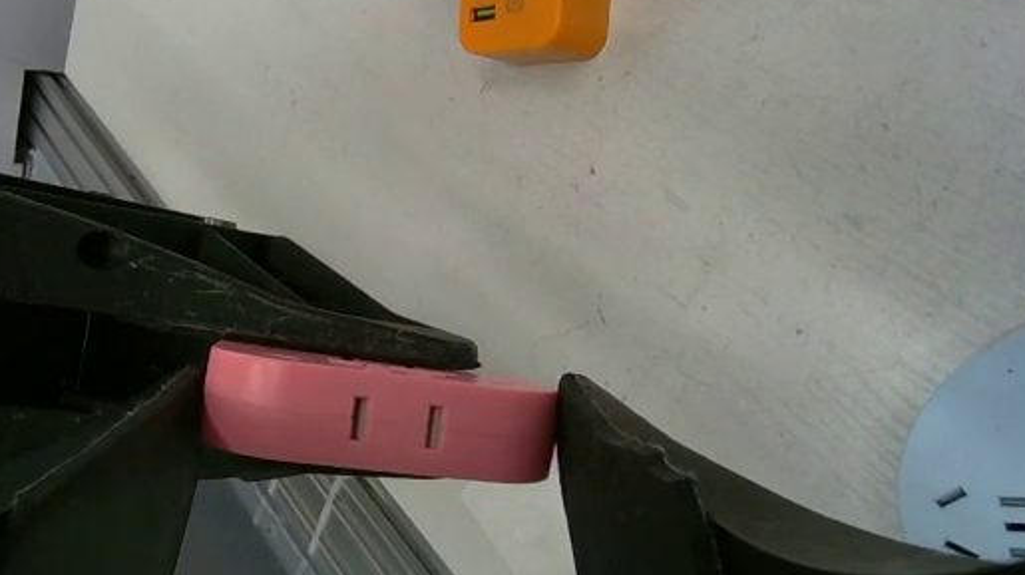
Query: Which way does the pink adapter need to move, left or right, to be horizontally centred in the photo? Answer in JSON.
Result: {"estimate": "right"}
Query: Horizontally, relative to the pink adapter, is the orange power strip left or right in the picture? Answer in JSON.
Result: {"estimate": "right"}
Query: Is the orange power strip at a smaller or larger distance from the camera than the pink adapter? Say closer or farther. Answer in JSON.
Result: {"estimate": "farther"}
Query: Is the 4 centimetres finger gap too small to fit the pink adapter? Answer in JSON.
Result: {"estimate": false}
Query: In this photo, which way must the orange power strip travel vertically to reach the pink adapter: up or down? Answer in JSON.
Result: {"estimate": "down"}
